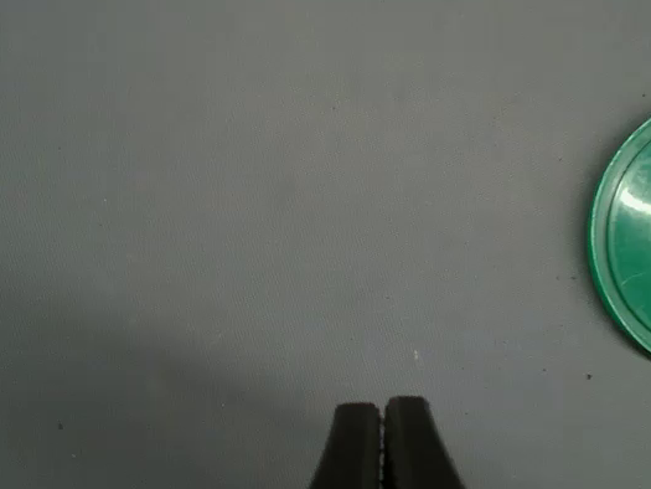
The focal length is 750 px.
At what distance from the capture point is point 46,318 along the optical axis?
0.803ft

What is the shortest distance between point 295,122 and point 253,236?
0.039 m

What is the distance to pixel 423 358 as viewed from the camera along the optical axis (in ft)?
0.780

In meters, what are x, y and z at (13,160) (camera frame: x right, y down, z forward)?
(-0.100, -0.027, 0.246)

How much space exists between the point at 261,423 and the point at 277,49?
119 millimetres

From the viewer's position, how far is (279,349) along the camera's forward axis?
241mm

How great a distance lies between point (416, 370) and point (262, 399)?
0.050m

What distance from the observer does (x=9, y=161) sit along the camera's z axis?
0.246 meters

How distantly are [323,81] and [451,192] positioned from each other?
0.054 meters

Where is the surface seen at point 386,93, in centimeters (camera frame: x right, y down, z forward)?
(1.9, -4.8, 23.9)

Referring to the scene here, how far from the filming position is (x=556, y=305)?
0.776 ft

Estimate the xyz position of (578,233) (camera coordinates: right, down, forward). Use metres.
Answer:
(0.080, -0.003, 0.236)

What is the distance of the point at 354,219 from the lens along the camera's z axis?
239 millimetres

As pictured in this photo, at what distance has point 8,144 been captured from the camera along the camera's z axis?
9.69 inches

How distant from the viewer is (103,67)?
24.4 cm

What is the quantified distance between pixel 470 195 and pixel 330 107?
53 millimetres

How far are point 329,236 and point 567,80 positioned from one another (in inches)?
3.51

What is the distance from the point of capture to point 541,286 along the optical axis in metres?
0.237
